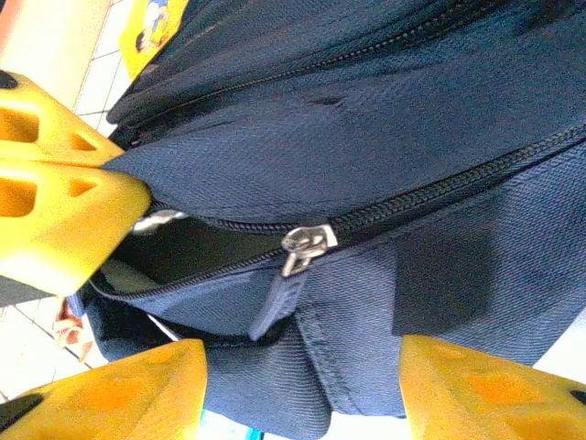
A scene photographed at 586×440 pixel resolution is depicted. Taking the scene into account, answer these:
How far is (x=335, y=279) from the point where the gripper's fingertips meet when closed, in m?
0.02

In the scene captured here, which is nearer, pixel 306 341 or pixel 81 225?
pixel 81 225

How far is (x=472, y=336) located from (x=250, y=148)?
84 millimetres

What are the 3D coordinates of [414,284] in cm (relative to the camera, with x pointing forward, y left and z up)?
(10.7, -3.6, -1.8)

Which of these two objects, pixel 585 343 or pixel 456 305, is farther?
pixel 585 343

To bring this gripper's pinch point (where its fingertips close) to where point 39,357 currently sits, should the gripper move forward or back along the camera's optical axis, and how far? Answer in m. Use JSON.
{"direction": "forward", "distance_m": 0.347}

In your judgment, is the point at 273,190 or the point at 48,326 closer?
the point at 273,190

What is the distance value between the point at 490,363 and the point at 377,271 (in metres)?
0.04

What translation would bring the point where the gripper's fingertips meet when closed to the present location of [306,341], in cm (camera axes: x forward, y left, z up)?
(1.7, -0.2, -0.1)

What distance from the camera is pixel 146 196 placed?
104mm

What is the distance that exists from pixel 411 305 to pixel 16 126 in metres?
0.12

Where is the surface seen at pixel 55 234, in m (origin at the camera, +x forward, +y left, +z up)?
(0.084, 0.056, -0.002)

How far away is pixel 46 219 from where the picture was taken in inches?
3.25

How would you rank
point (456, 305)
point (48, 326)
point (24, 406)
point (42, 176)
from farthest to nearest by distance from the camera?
point (48, 326) → point (456, 305) → point (42, 176) → point (24, 406)

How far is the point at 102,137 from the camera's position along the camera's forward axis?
0.10 m

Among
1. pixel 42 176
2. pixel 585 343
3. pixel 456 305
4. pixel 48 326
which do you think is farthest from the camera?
pixel 48 326

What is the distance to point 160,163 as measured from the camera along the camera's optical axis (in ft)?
0.29

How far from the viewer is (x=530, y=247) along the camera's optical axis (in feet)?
0.34

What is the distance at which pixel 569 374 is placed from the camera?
159 mm

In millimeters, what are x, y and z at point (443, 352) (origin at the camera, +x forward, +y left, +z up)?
(79, -33, -28)

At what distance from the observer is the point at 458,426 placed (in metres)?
0.06

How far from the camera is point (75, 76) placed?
0.65 metres

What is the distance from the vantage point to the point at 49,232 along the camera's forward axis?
0.08 metres

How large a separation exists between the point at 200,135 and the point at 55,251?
4.5 cm

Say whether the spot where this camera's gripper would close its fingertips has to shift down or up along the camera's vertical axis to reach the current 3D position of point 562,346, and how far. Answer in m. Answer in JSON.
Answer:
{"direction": "down", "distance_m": 0.021}

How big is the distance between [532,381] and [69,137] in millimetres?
116
